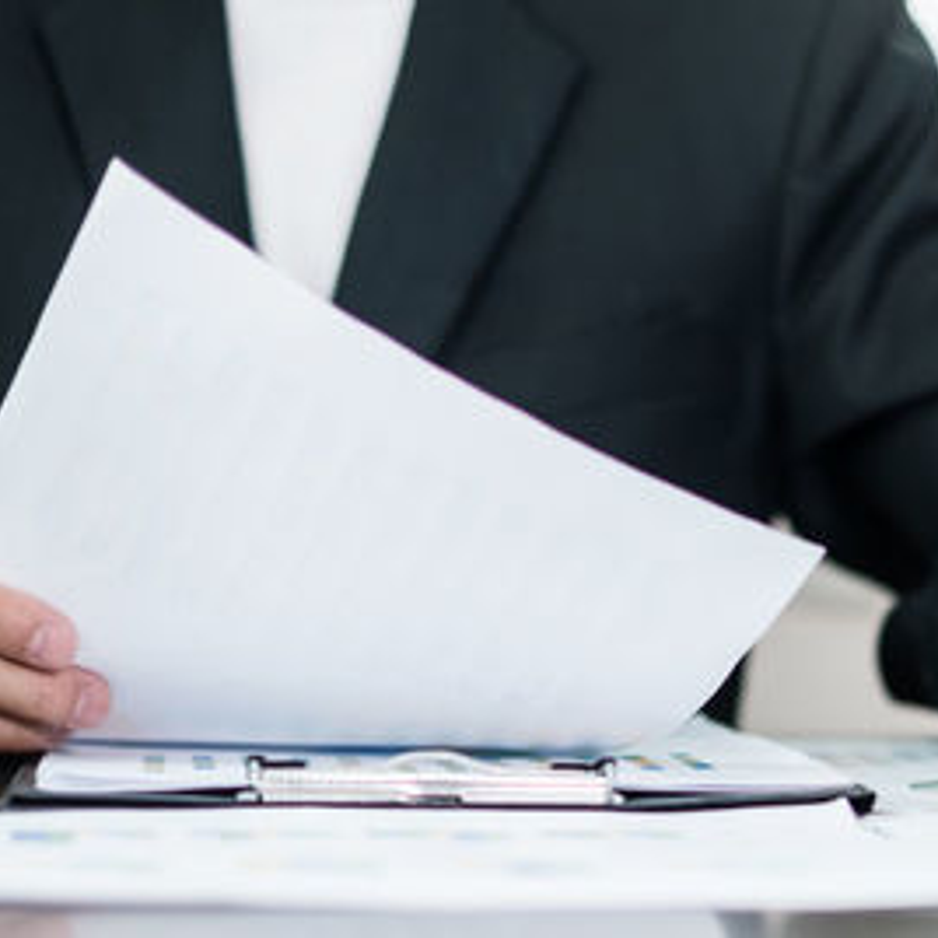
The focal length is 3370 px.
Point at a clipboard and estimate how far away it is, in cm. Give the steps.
Position in the image: (425, 785)
Opposite edges: (5, 792), (873, 792)
Size in pixels = 873 − 5 = 868 px
Physical size ≈ 21.9 cm
Distance from the camera = focal length × physical size ÷ size in pixels = 3370 × 21.9 ÷ 868 = 85.0 cm
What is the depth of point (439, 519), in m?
0.858
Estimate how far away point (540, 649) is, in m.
0.895
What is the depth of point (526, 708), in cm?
91.7
